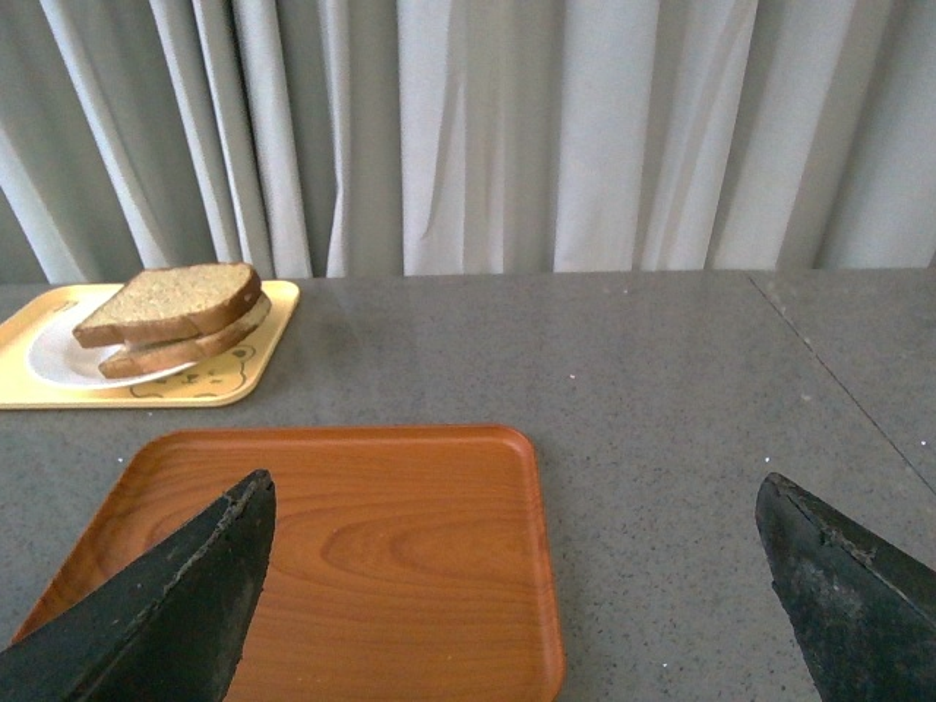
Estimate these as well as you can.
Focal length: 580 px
L/R offset to the wooden tray near (407, 588) from the tips (cm)? No need to be exact.
5 cm left
Looking at the wrist camera feed, what's the up/down separation between the wooden tray near (407, 588) and the gripper's pointing line (cm)? No need to be exact.
23 cm down
If we only count the gripper's forward direction, how far is the wooden tray near (407, 588) from the fingertips (cm)? No need to be exact.
16 cm
